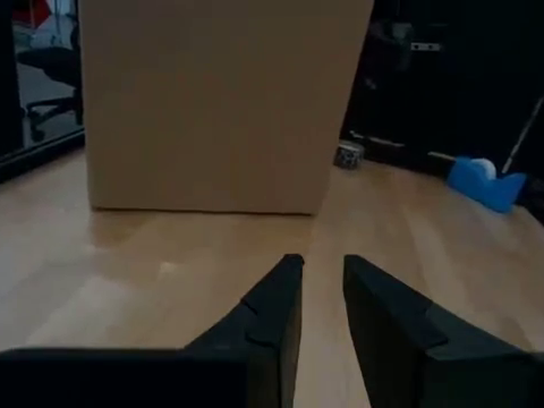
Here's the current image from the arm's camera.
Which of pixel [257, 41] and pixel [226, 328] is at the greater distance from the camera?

pixel [257, 41]

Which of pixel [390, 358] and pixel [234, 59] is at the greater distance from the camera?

pixel [234, 59]

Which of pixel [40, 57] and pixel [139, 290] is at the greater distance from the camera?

pixel [40, 57]

